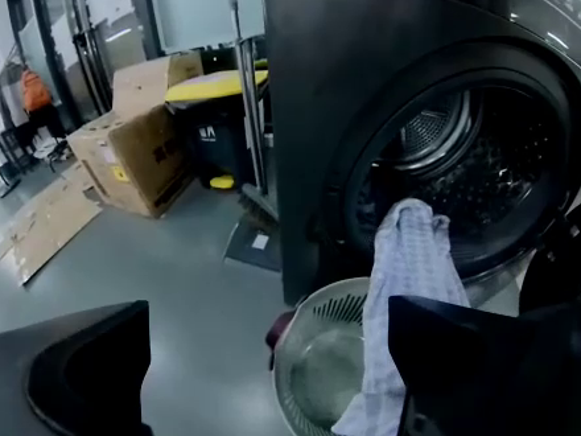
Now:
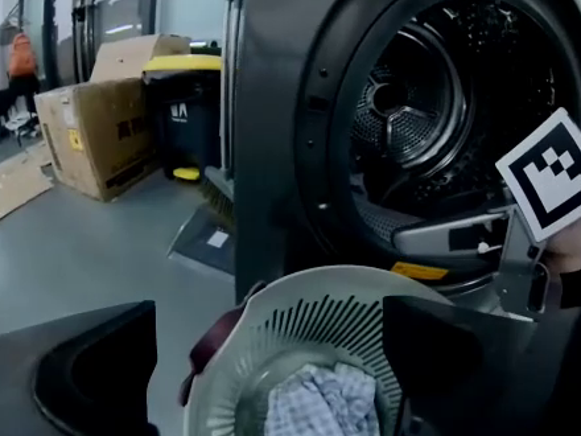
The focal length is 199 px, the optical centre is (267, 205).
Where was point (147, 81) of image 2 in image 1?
[172, 110]
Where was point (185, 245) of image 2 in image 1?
[236, 250]
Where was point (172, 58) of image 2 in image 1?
[190, 84]
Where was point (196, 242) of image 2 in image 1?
[244, 247]
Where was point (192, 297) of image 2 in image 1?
[248, 294]
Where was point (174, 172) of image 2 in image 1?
[211, 182]
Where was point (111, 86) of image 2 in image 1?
[140, 121]
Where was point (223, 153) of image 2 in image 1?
[257, 175]
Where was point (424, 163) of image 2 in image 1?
[437, 159]
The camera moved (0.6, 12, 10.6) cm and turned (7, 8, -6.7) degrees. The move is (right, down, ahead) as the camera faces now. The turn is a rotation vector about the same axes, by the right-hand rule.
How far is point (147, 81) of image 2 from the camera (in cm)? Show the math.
Same point in image 1: (172, 110)
Lens distortion: too large to triangulate
Estimated depth ~ 62.2 cm
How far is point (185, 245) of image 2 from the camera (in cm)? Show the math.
Same point in image 1: (236, 250)
Lens distortion: small
Corrected for the turn = (236, 250) rotated by (-7, -8, 6.7) degrees = (198, 273)
Disparity in y = 273 - 245 = 28 px
Pixels from centre = 273 - 205 = 68 px
Depth = (focal length * move down - pixels from centre * move ahead) / disparity = (199 * 12 - 68 * 10.6) / 28 = (2388 - 720.8) / 28 = 1667.2 / 28 = 59.5 cm
